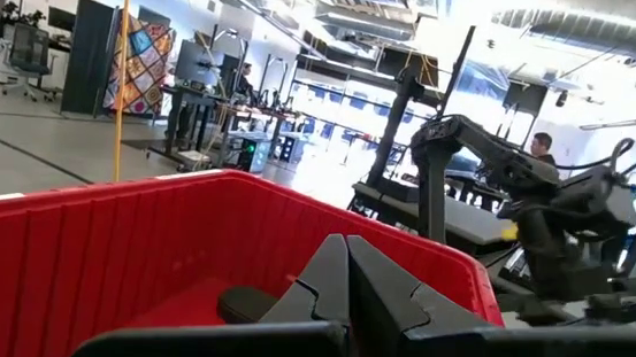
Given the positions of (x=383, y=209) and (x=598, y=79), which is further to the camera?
(x=598, y=79)

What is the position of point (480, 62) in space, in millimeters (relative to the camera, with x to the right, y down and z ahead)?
(509, -365, 1178)

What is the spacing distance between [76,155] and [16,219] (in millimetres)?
3756

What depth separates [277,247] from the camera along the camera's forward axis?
624 mm

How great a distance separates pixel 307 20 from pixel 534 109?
329.9cm

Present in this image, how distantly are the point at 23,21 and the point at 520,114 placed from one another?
21.942ft

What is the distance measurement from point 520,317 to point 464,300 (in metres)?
0.080

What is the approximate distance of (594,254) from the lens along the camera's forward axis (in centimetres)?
44.7

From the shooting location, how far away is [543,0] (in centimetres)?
348.1

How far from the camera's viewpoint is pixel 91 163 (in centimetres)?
335.7

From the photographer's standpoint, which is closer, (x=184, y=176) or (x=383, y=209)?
(x=184, y=176)

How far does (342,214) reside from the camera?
23.64 inches

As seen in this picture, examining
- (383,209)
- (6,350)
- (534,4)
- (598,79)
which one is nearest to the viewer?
(6,350)

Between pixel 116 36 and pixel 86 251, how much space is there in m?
5.538

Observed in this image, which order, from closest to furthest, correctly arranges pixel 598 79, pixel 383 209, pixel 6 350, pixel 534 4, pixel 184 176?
1. pixel 6 350
2. pixel 184 176
3. pixel 383 209
4. pixel 534 4
5. pixel 598 79

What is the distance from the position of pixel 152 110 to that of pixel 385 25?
364.7cm

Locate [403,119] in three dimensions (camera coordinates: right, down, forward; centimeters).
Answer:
(28.1, -19.4, 124.3)

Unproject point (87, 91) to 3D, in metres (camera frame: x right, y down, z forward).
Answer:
(-3.049, -1.158, 4.847)

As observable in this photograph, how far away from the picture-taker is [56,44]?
4.916 metres

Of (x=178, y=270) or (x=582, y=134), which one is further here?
(x=582, y=134)

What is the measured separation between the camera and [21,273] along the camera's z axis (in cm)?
30.1

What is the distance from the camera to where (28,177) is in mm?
2691

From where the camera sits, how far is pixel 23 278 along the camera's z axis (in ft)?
0.999
